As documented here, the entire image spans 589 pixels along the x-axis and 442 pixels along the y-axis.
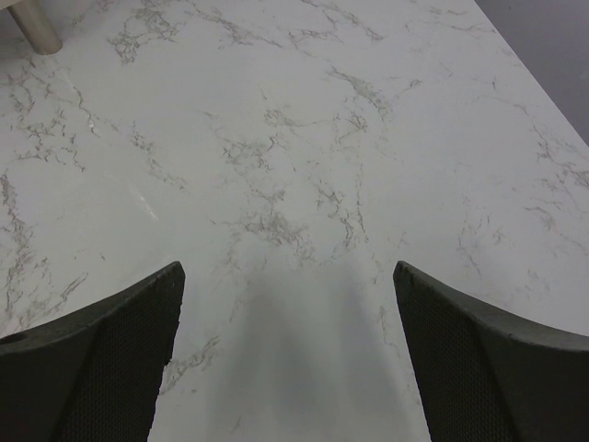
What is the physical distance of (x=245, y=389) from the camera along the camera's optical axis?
0.19 m

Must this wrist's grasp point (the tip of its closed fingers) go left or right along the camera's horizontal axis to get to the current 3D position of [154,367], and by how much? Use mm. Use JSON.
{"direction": "left", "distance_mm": 43}

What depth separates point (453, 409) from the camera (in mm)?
96

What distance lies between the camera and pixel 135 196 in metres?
0.25

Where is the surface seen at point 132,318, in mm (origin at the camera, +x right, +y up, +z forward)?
(-45, -27, 102)

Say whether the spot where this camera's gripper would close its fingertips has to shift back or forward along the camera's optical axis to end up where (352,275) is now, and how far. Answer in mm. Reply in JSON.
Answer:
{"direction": "forward", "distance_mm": 71}

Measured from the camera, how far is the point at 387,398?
18.5 centimetres

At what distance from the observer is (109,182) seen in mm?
253

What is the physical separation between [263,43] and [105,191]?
204mm

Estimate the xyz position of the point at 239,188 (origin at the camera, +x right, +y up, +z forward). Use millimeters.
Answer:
(-37, 23, 253)

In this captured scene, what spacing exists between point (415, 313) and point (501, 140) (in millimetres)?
222

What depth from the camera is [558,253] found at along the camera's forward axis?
23.1cm

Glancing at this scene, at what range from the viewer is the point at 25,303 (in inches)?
8.14

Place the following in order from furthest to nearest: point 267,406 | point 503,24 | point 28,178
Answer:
point 503,24, point 28,178, point 267,406

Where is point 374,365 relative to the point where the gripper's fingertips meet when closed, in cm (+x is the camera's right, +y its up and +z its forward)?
(4.6, -5.7, 4.5)

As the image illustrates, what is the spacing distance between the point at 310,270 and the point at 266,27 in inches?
10.42

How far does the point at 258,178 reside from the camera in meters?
0.26

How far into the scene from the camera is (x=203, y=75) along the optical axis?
317mm

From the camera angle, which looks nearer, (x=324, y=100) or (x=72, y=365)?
(x=72, y=365)

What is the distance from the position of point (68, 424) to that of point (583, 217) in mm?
306

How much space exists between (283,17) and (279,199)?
0.23 meters

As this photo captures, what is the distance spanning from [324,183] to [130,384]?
186 mm

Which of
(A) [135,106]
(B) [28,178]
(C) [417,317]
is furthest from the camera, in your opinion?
(A) [135,106]

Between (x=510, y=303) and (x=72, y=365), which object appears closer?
(x=72, y=365)

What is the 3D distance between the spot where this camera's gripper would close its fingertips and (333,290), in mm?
74

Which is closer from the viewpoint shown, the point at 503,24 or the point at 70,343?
the point at 70,343

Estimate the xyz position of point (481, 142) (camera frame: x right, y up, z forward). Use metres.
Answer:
(0.150, 0.063, 0.282)
